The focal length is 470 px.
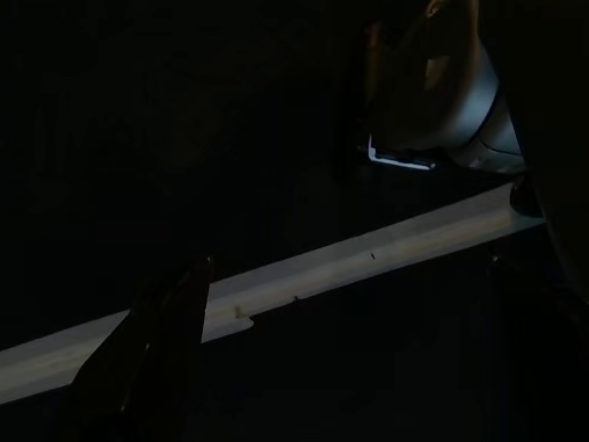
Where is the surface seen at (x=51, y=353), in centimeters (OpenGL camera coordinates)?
(-30.4, -16.6, -61.1)

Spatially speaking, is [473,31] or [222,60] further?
[222,60]

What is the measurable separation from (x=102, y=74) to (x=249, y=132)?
0.552 feet

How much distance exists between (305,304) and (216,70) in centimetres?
31.7

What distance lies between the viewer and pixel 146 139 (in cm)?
55.0

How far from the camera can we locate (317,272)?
641 mm

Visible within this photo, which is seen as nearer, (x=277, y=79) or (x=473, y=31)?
(x=473, y=31)

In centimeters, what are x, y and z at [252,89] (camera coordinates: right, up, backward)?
(-4.8, 15.0, -54.7)

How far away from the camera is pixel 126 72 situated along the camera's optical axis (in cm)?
52.3

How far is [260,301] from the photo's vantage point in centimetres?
63.9

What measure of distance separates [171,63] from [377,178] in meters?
0.278

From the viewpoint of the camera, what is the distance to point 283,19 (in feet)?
1.723

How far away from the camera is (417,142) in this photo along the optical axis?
0.916ft

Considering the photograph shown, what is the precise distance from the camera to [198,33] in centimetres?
51.9

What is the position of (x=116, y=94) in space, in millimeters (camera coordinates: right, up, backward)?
(-194, 138, -529)

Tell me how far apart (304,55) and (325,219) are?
0.203 metres

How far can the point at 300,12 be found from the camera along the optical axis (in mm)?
525

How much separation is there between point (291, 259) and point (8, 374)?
37.9 centimetres

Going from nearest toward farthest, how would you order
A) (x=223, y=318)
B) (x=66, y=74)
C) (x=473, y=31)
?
(x=473, y=31), (x=66, y=74), (x=223, y=318)

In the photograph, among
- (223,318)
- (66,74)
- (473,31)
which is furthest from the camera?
(223,318)

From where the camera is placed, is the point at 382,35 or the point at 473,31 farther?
the point at 382,35

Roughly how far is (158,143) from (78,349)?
0.285m

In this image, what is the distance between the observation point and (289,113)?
1.845ft
